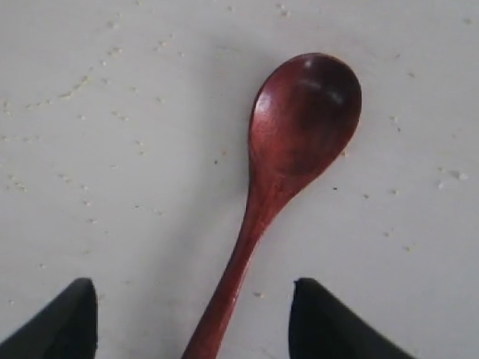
Figure out the distance from the fingertips to the wooden spoon @ x=306, y=109.
Answer: 105 millimeters
